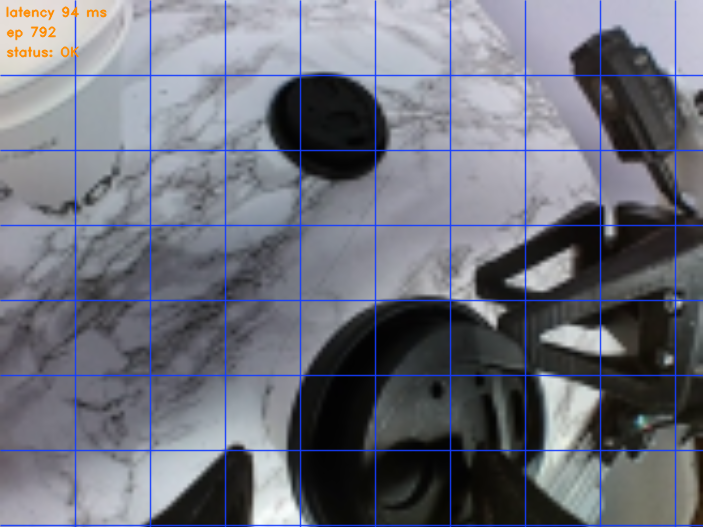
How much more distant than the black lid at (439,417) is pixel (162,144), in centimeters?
10.9
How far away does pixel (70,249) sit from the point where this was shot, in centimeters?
16.1
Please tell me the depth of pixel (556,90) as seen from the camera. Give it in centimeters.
44.8
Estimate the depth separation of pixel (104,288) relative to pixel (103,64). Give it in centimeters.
7.8
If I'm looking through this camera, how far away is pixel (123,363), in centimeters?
16.2
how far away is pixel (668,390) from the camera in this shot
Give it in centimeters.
9.4
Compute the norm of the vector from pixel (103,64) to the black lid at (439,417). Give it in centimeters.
14.7
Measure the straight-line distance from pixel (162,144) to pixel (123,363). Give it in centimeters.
13.1
